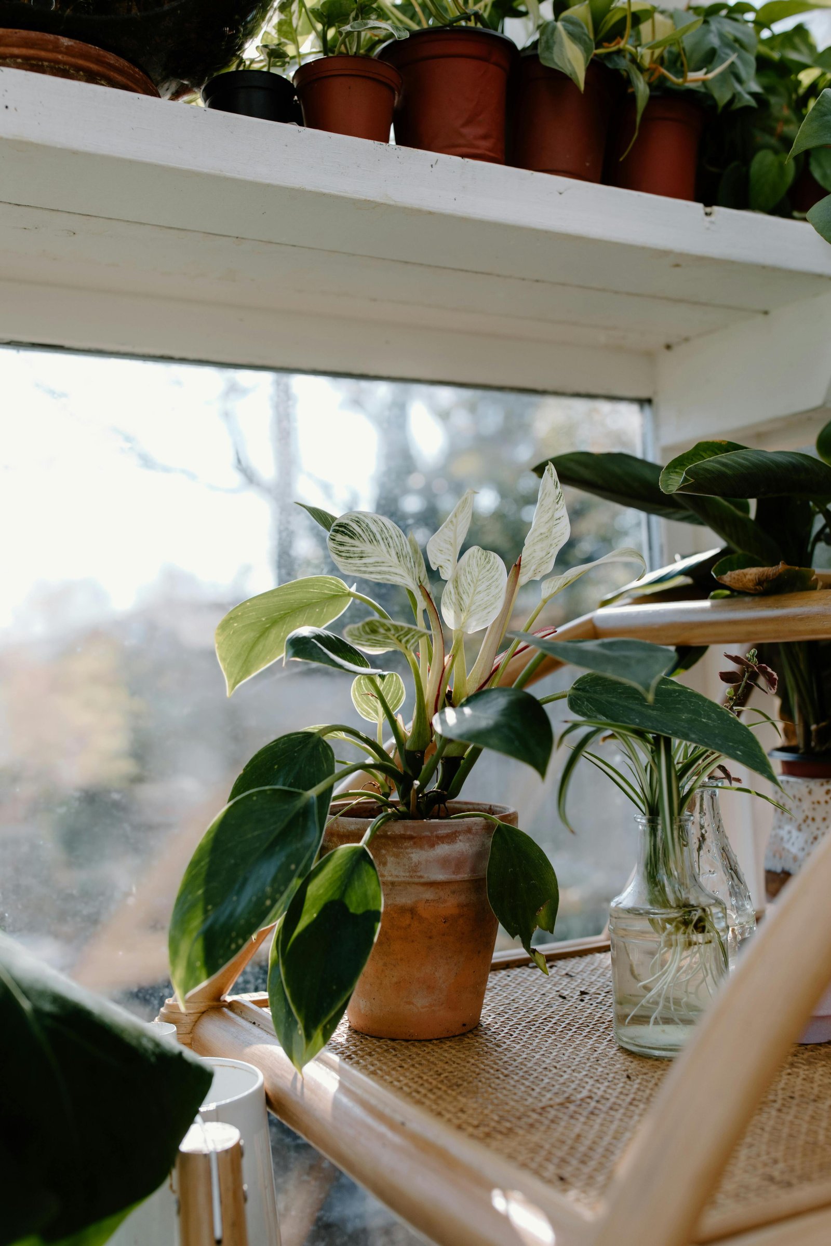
[INFO] measured distance the black plastic pot at (252,95) to the clear glass bottle at (664,944): 0.596 m
[INFO] camera depth of the black plastic pot at (252,95): 0.932 m
[INFO] straight-line distance the surface at (314,324) to the surface at (170,824): 0.418 m
[INFO] the surface at (816,61) camera depth: 1.147 m
[INFO] lens-to-clear glass bottle at (664,944) distance: 0.890 m
